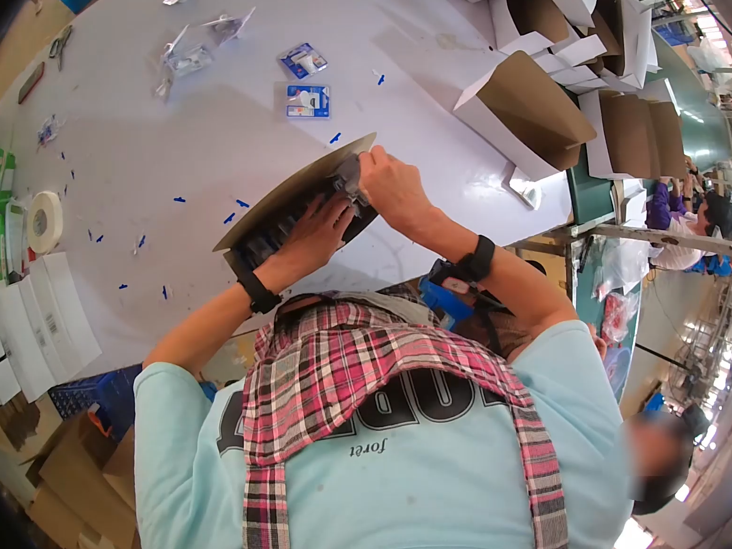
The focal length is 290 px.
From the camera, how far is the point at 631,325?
953 millimetres

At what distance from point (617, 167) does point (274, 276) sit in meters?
1.004

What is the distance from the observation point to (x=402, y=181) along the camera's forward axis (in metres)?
0.341

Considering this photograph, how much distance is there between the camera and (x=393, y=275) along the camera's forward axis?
62.8 cm

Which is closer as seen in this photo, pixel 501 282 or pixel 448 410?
pixel 448 410

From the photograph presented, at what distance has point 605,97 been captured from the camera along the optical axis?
54.4 cm

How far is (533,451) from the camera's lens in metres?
0.145

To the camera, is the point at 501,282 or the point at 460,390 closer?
the point at 460,390

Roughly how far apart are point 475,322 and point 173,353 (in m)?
0.735

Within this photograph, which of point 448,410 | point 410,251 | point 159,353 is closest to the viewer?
point 448,410

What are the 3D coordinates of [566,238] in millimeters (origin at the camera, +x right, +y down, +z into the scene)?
(637, -111, 762)

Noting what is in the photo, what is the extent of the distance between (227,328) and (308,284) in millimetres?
268

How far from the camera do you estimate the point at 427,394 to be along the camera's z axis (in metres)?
0.201

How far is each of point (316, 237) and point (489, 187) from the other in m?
0.466

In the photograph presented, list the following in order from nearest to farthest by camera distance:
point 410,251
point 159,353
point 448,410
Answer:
point 448,410, point 159,353, point 410,251

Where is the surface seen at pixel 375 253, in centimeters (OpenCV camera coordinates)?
(2.0, -4.5, 61.8)

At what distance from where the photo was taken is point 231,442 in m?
0.173

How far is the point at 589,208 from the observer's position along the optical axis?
2.418 ft

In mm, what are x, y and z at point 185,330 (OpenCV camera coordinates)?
(-228, 72, 310)

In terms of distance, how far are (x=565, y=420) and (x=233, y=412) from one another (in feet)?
0.860

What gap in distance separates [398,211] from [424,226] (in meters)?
0.036

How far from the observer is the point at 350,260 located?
61.2cm
